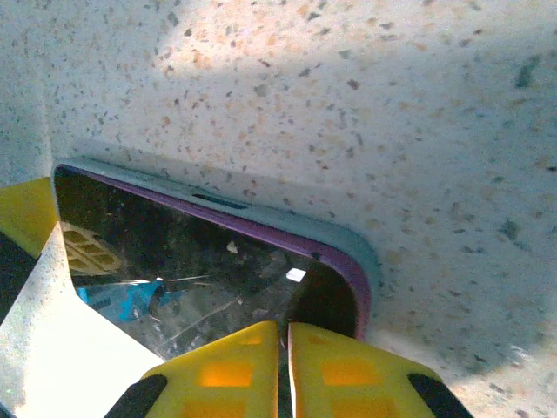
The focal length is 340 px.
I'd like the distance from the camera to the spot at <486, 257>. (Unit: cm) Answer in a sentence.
The distance from the camera to the spot at <486, 257> is 7.7cm.
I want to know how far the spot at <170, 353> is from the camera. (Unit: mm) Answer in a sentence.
The camera sees the spot at <170, 353> at a depth of 138mm.
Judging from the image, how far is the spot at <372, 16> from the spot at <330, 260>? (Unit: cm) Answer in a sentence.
The distance separating the spot at <372, 16> and the spot at <330, 260> is roughly 5.8cm.
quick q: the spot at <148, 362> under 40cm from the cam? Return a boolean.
True
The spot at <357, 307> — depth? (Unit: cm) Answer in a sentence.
From the viewpoint of this photo, the spot at <357, 307> is 8.4cm away.
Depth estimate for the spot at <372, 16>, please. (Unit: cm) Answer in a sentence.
The spot at <372, 16> lies at roughly 7.7cm from the camera.
